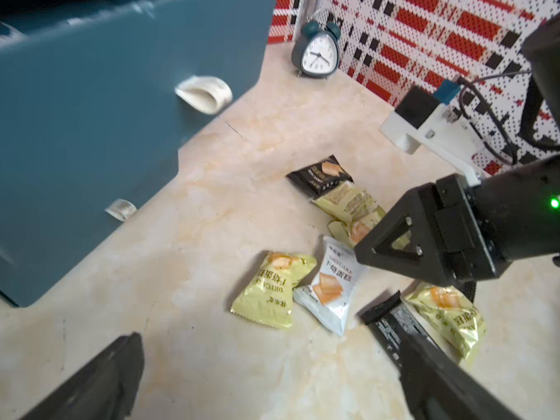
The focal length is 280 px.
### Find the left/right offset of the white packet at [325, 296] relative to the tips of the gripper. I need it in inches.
2.1 inches to the right.

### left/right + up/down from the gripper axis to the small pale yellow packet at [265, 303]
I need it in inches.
0.1 inches to the left; 4.1 inches down.

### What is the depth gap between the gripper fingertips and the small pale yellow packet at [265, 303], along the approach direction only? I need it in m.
0.114 meters.

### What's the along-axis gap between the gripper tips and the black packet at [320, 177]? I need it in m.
0.272 meters forward.

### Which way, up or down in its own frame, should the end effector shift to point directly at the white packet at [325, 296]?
Down.

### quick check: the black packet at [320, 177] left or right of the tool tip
Right!

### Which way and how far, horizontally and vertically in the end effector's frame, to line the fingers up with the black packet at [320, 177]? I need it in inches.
2.7 inches to the right; 2.4 inches down.

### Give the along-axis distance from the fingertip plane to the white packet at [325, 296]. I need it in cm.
12.8 centimeters.

